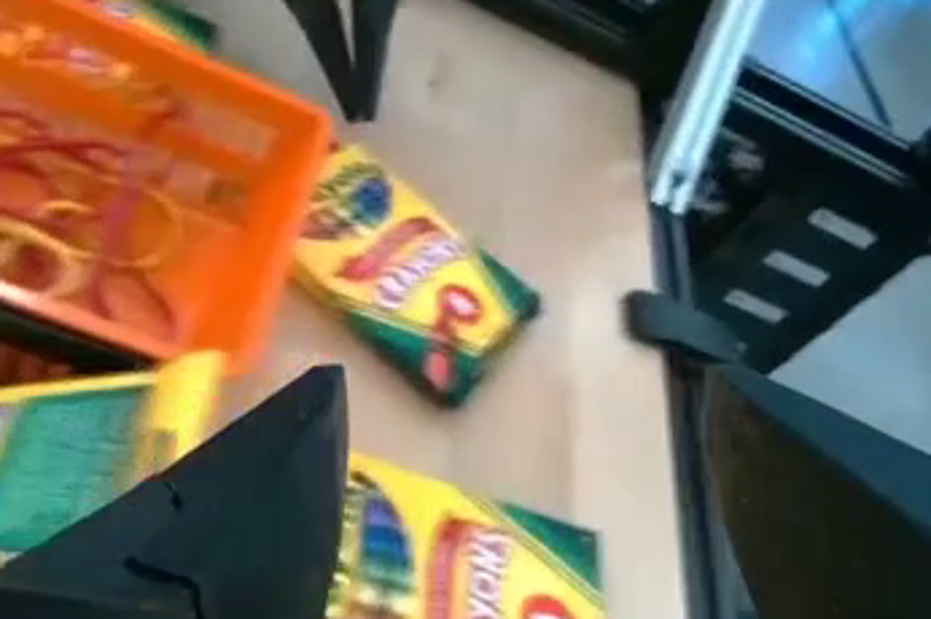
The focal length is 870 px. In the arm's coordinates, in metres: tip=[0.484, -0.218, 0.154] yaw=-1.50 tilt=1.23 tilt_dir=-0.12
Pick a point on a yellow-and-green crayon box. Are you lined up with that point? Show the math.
Yellow-and-green crayon box: at (426, 297)
Going straight down, the gripper lands: below the image
Gap right in the image ≈ 0.049 m
Gap up in the image ≈ 0.149 m
Image right, in the arm's axes = (cos(yaw), sin(yaw)) = (cos(-1.50), sin(-1.50)) = (0.071, -0.997)
Image up, in the arm's axes = (-sin(yaw), cos(yaw)) = (0.997, 0.071)
Move = gap right × image right + gap up × image up = 0.049 × (0.071, -0.997) + 0.149 × (0.997, 0.071) = (0.152, -0.038) m
Target = tip + move = (0.484, -0.218) + (0.152, -0.038) = (0.636, -0.256) m
Distance to move = √(0.152² + (-0.038)²) = 0.157 m
Lined up (within 0.02 m)? 0.157 ≥ 0.02, so no
